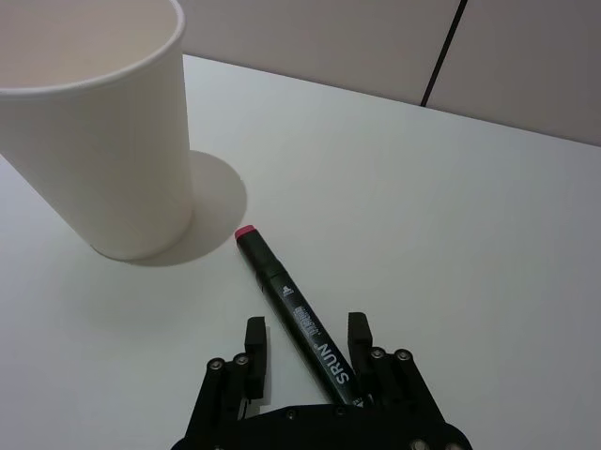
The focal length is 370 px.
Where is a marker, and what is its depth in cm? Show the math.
Position in the image: (291, 305)
Edge pixels: (286, 326), (312, 309)
Size in pixels = sqrt((312 - 286)**2 + (326 - 309)**2) = 31 px
Real size ~ 1.5 cm
Distance from the camera = focal length * real size / size in pixels = 370 * 1.5 / 31 = 17.9 cm
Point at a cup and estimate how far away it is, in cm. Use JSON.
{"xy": [95, 141], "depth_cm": 12.7}
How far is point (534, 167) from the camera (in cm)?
26.8
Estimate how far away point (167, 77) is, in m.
0.132
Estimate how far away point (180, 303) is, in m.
0.194
